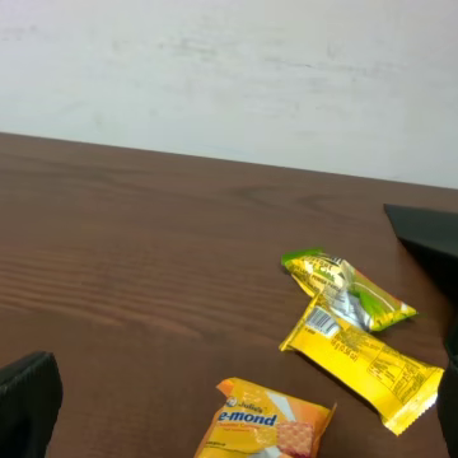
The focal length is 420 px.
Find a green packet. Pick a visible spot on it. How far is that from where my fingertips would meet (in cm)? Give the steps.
Where the fingertips would meet: at (243, 375), depth ~ 9.5 cm
Green packet: at (325, 274), depth ~ 36.7 cm
Ahead = object depth - fingertip depth = 36.7 - 9.5 = 27.2 cm
Right of the fingertips ~ 7.0 cm
Down from the fingertips ~ 0.6 cm
Straight-line distance = sqrt(ahead**2 + right**2 + down**2) = sqrt(27.2**2 + 7.0**2 + 0.6**2) = 28.1 cm
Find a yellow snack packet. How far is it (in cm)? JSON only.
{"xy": [389, 377], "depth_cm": 27.2}
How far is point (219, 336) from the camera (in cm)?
32.6
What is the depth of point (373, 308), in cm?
32.8
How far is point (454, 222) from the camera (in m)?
0.53
